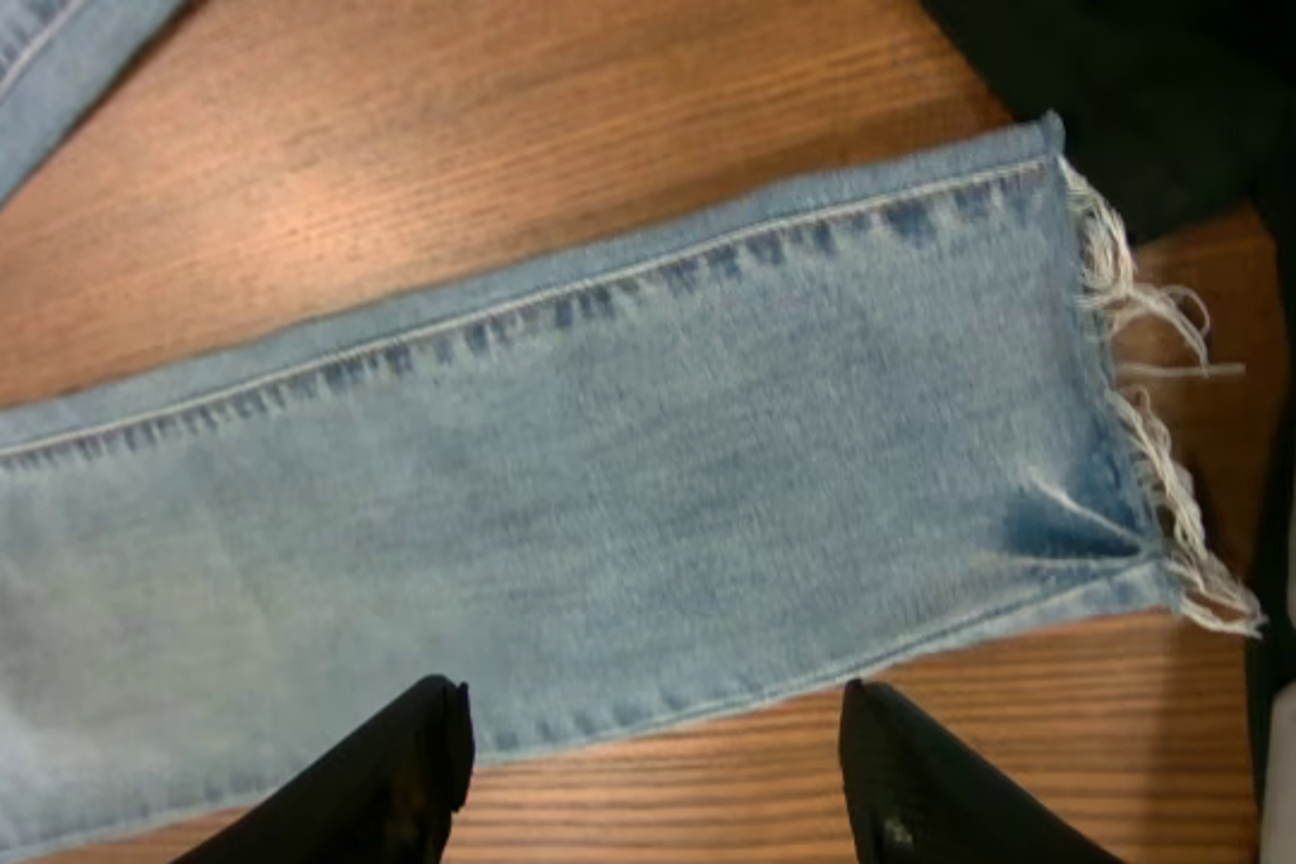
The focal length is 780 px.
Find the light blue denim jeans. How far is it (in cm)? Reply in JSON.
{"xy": [735, 457], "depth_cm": 21.9}
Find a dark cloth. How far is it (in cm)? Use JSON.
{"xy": [1186, 85], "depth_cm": 15.8}
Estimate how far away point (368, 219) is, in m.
0.23
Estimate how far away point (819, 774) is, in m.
0.24
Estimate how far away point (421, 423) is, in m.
0.24
